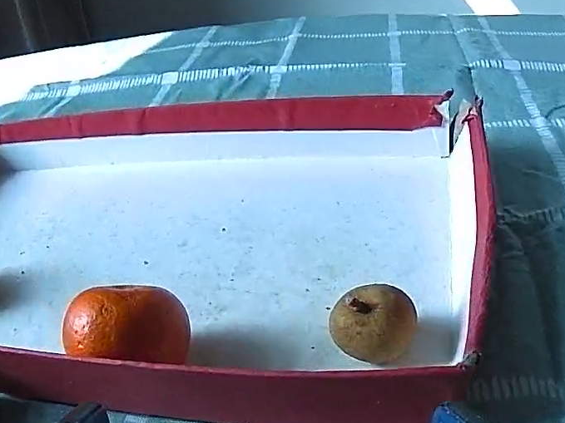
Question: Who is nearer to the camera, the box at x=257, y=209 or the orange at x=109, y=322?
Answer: the orange

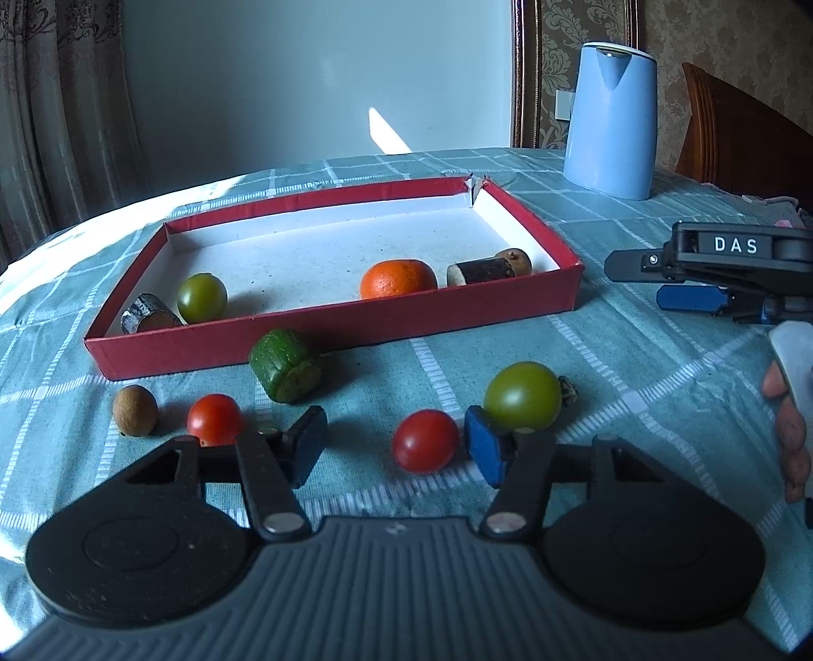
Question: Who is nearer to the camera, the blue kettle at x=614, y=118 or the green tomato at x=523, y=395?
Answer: the green tomato

